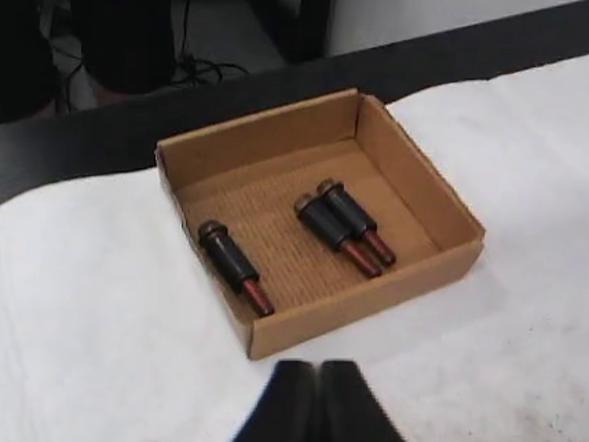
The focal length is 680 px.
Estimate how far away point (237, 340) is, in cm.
39.1
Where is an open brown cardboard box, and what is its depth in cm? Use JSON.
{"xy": [358, 306], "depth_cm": 38.8}
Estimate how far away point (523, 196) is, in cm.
48.6
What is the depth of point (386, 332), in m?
0.404
